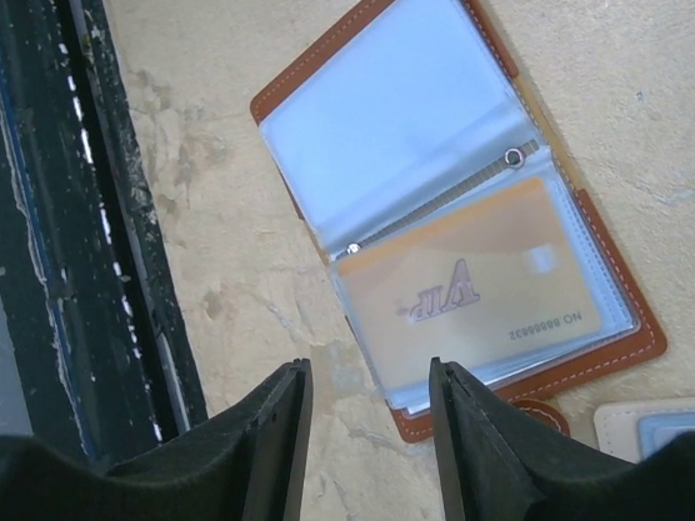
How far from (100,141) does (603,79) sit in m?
0.26

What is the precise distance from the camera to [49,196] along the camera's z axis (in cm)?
32.2

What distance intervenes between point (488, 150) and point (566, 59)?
39mm

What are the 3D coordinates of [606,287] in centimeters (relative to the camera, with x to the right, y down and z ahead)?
(8.1, 0.9, 16.5)

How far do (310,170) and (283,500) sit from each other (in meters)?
0.14

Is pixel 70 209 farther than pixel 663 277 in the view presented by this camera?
Yes

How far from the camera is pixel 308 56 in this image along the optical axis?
8.62 inches

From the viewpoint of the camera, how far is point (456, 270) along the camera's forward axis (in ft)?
0.63

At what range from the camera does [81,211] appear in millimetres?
311

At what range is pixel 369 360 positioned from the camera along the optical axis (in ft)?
0.70

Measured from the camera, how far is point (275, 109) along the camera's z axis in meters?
0.23

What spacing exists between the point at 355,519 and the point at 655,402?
0.446 feet

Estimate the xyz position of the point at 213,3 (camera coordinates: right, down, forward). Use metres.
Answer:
(-0.061, -0.118, 0.250)

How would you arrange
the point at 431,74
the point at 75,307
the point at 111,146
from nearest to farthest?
the point at 431,74 → the point at 111,146 → the point at 75,307

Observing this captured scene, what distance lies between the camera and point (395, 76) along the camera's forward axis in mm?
194

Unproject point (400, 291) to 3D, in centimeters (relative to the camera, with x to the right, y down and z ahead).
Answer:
(2.0, 1.2, 20.5)

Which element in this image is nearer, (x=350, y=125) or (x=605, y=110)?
(x=605, y=110)

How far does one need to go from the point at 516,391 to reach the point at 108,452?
0.24 m

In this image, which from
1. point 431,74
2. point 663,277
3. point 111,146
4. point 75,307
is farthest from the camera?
point 75,307

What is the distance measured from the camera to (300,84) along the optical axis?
221 mm

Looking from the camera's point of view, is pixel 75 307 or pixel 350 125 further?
pixel 75 307

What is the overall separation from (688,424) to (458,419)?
102 mm

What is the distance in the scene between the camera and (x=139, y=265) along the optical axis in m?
0.30
